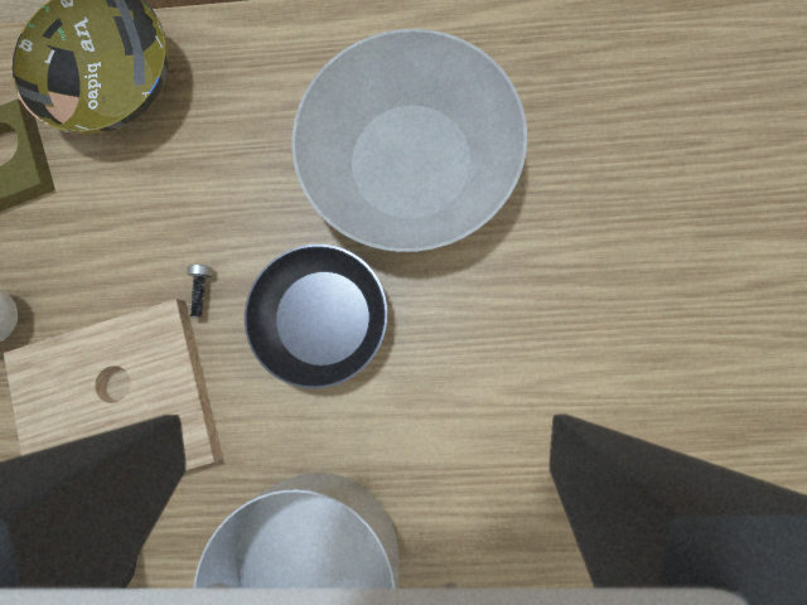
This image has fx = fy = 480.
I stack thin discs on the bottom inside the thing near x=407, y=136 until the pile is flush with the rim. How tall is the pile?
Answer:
3.4 centimetres
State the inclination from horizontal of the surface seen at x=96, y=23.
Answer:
44°
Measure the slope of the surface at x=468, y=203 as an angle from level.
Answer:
47°
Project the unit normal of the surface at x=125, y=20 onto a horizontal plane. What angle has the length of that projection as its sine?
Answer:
44°
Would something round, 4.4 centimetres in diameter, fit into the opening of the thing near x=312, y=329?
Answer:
yes
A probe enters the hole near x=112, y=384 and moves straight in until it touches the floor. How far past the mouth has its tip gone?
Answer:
1.0 centimetres
